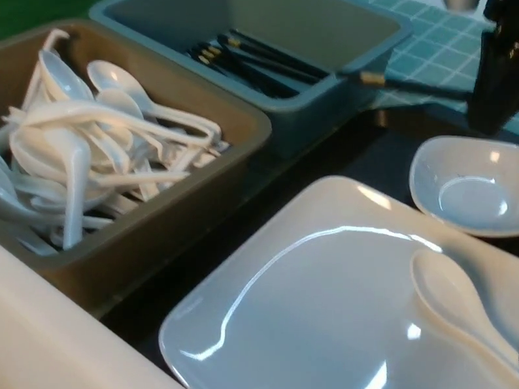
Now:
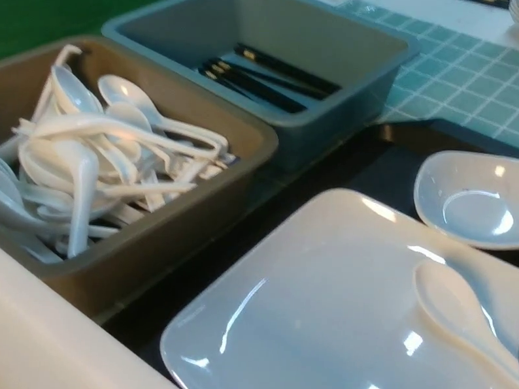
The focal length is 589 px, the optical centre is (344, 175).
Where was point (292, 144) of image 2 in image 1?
[285, 130]
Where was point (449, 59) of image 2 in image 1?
[442, 41]
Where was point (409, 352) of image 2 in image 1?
[408, 343]
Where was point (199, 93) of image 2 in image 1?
[190, 78]
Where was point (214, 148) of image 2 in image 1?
[207, 135]
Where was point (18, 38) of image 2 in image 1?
[3, 23]
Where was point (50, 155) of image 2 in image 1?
[42, 144]
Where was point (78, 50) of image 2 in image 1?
[66, 35]
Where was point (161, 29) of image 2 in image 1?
[150, 11]
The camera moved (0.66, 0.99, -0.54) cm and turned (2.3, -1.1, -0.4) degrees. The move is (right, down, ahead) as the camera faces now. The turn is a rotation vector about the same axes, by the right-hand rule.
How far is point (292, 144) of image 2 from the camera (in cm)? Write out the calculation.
Same point in image 1: (285, 130)
Lens distortion: small
Without the rotation = (285, 130) rotated by (-2.3, 1.1, 0.4) degrees = (297, 153)
Shift in y = 153 - 144 = 9 px, too small to triangulate
Estimated depth ≈ 55.8 cm
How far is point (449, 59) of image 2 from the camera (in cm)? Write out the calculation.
Same point in image 1: (442, 41)
Lens distortion: small
Without the rotation = (442, 41) rotated by (-2.3, 1.1, 0.4) degrees = (454, 66)
Shift in y = 66 - 59 = 7 px, too small to triangulate
Estimated depth ≈ 81.2 cm
